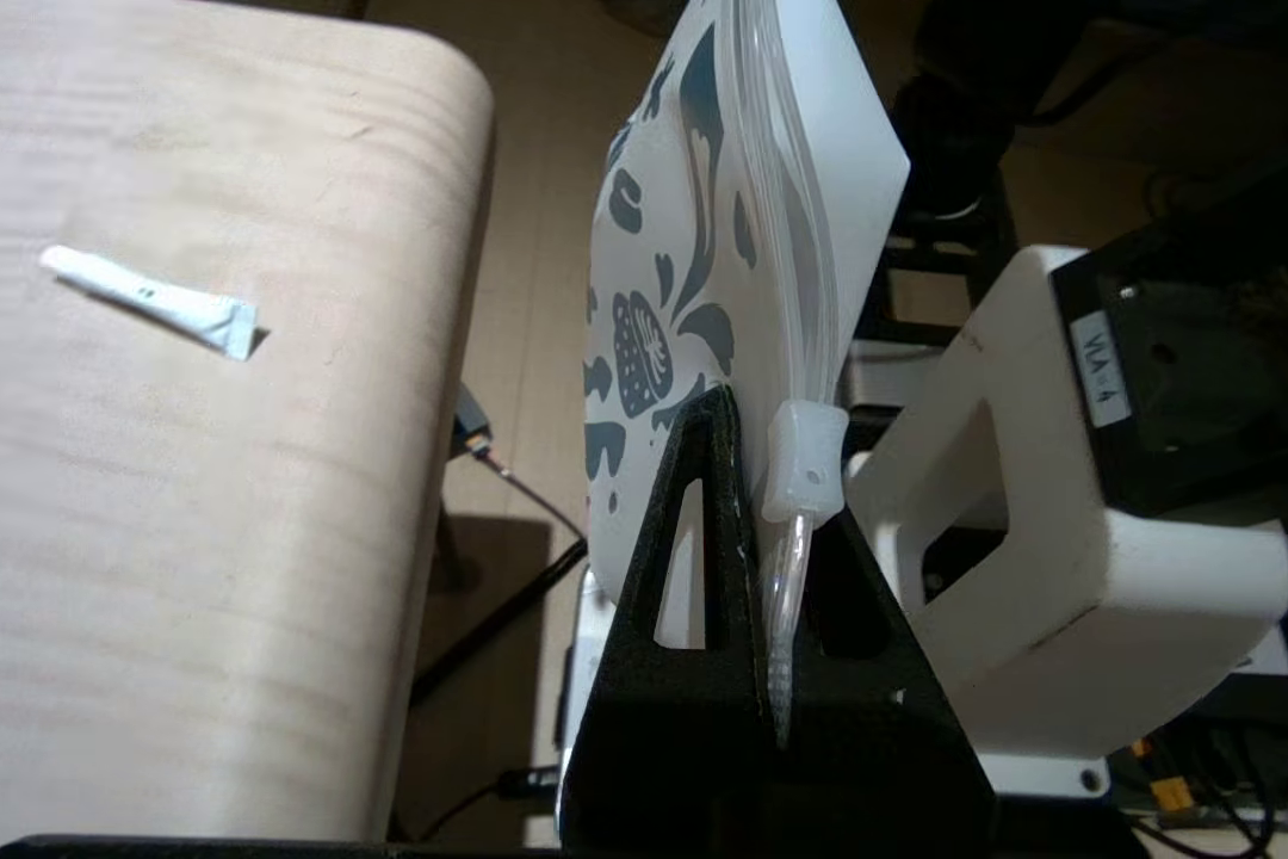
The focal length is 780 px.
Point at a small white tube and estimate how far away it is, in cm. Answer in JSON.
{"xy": [215, 317], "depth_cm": 25.3}
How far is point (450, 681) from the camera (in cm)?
93.0
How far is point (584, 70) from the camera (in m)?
1.45
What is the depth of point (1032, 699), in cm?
30.6
